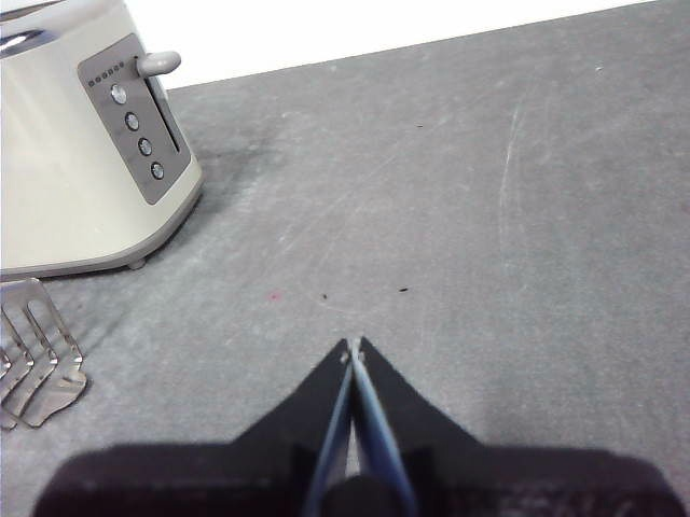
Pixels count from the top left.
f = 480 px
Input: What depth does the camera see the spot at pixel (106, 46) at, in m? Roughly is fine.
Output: Maybe 0.34 m.
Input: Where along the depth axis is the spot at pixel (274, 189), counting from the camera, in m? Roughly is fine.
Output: Maybe 0.45 m.
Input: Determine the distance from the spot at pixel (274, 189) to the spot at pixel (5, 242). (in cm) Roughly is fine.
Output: I get 21 cm.
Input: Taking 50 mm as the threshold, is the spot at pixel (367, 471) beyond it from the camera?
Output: Yes.
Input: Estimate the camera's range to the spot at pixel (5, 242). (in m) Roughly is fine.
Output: Depth: 0.37 m.
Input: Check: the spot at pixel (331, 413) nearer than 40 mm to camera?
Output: No.
